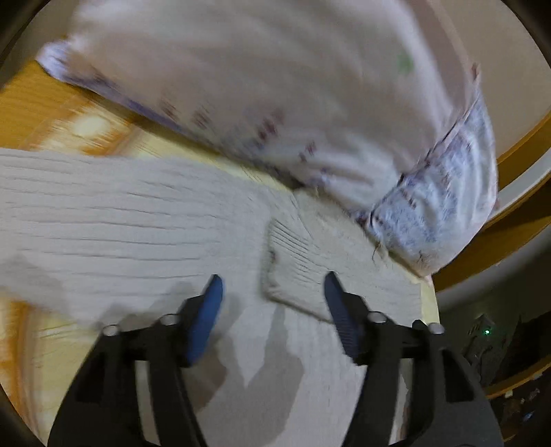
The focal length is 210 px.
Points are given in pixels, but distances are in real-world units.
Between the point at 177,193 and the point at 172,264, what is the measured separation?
6.5 centimetres

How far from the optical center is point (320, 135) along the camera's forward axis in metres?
0.215

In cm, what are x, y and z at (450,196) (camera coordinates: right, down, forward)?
(33.7, -5.1, 30.1)

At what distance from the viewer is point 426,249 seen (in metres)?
0.375

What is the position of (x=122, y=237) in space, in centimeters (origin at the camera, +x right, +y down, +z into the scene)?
(-10.8, 1.0, 12.3)

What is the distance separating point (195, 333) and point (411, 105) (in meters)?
0.274

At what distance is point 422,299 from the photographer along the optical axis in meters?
0.453

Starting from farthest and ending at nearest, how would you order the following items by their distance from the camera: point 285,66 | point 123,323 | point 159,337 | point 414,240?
point 414,240
point 285,66
point 123,323
point 159,337

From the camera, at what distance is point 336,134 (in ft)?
0.709

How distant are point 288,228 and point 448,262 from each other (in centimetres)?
52.6

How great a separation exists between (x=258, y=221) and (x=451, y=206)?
38.3 cm

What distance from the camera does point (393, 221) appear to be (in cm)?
33.4

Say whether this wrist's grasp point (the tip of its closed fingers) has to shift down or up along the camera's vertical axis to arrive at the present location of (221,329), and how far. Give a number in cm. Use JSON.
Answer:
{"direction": "down", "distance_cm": 3.9}

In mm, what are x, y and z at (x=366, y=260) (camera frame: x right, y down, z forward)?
(145, 58, 311)

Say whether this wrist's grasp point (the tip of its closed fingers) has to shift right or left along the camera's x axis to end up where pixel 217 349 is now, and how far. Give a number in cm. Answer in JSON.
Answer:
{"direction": "left", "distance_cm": 3.9}

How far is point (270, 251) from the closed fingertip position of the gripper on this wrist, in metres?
0.066

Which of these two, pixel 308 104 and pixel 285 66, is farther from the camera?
pixel 308 104

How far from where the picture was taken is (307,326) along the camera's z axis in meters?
0.180

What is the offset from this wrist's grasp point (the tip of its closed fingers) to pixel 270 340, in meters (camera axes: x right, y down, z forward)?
(-0.003, 0.058, 0.020)

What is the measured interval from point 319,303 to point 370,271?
0.145 meters

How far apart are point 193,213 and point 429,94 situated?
288 mm

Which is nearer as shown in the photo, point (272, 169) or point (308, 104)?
point (308, 104)

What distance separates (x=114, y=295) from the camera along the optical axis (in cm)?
10.1

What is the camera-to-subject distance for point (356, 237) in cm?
32.0

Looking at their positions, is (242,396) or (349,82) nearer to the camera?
(242,396)

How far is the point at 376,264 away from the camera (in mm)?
328

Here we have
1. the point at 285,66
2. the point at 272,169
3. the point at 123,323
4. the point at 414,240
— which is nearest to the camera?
the point at 123,323
